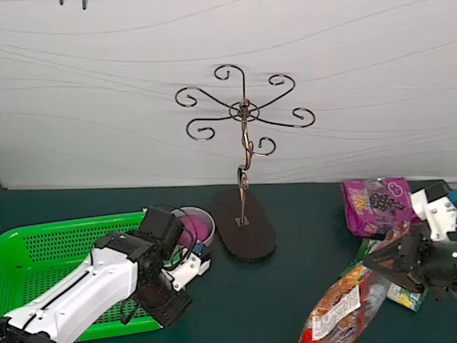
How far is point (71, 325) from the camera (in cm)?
53.1
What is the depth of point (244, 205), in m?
1.101
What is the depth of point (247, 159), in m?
0.973
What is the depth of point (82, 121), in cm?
111.9
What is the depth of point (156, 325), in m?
0.820
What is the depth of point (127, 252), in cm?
64.9
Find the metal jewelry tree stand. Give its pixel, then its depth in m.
(244, 221), 1.145 m
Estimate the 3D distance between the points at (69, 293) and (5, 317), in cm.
7.2
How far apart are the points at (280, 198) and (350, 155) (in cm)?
19.7
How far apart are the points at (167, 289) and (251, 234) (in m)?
0.374
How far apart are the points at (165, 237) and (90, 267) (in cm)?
17.8
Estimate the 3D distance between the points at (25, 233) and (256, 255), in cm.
48.2
